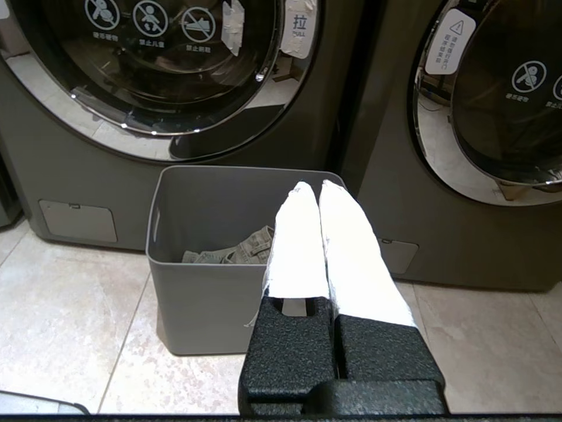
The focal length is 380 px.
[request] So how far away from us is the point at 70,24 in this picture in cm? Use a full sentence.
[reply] The range from the camera to the point at 70,24 is 60.7 cm.
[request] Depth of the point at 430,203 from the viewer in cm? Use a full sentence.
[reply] The estimated depth of the point at 430,203 from the camera is 80.8 cm.
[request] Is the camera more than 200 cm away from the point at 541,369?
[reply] no
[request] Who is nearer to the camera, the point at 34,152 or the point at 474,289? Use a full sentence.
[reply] Between the point at 34,152 and the point at 474,289, the one closer to the camera is the point at 34,152.
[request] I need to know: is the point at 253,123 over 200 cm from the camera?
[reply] no
